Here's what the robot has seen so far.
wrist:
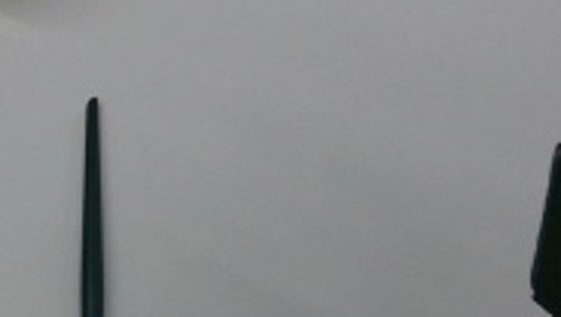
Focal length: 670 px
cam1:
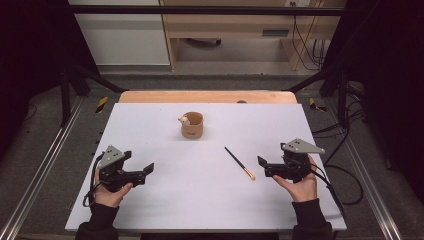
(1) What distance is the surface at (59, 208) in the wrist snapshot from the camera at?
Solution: Approx. 24.4 centimetres.
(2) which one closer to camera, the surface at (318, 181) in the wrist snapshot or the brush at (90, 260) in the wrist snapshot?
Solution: The brush at (90, 260) in the wrist snapshot.
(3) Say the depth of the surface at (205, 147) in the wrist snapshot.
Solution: Approx. 26.9 centimetres.
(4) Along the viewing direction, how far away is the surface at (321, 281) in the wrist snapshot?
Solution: Approx. 23.5 centimetres.
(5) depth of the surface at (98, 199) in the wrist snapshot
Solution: Approx. 24.4 centimetres.
